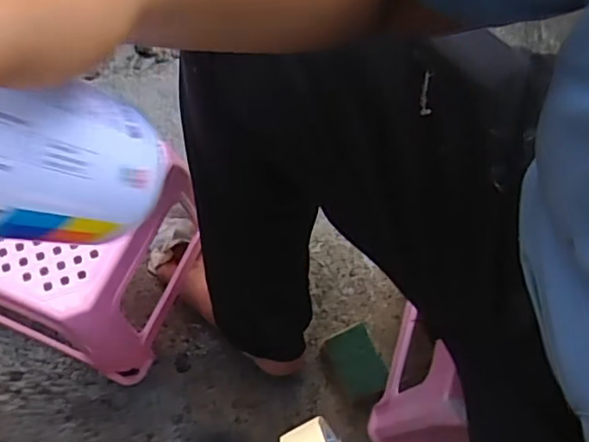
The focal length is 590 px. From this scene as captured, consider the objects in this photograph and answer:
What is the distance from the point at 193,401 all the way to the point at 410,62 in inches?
23.13

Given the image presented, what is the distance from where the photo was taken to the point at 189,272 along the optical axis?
86.4 centimetres

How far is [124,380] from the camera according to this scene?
837 millimetres

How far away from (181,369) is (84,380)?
0.14m

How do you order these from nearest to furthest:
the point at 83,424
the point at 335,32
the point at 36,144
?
the point at 36,144 < the point at 335,32 < the point at 83,424

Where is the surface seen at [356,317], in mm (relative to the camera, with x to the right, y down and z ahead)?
(95, 147, 902)

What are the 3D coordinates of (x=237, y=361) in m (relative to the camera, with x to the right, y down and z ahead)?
(-0.084, 0.207, 0.873)

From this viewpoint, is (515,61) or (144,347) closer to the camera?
(515,61)

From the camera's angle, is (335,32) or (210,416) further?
(210,416)

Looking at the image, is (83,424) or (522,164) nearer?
(522,164)

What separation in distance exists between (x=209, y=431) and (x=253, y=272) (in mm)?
237

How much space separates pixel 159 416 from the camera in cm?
83.8

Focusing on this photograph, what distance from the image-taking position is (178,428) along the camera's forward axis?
83.7cm

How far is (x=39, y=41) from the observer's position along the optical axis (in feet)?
0.48

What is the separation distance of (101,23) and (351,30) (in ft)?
0.70

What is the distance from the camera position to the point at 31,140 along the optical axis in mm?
175

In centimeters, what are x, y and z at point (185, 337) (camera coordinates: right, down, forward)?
(-16.1, 17.3, 87.3)

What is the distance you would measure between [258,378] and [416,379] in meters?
0.23

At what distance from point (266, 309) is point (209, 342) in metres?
0.11

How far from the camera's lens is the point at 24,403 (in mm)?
822

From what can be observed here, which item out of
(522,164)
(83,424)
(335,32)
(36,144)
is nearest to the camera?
(36,144)

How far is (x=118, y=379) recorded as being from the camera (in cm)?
83.4

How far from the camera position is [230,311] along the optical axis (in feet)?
2.71
